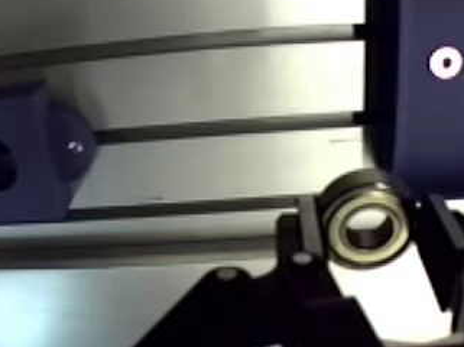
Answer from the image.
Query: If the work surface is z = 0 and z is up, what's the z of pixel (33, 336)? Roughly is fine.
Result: 0 centimeters
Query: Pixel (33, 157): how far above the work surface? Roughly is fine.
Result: 2 centimeters
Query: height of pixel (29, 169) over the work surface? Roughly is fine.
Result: 2 centimeters
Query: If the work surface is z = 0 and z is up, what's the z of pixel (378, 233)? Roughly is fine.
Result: 13 centimeters
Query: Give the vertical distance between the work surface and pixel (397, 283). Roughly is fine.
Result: 0 centimeters
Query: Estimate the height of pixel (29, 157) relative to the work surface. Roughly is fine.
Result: 2 centimeters
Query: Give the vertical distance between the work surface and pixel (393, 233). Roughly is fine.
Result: 13 centimeters
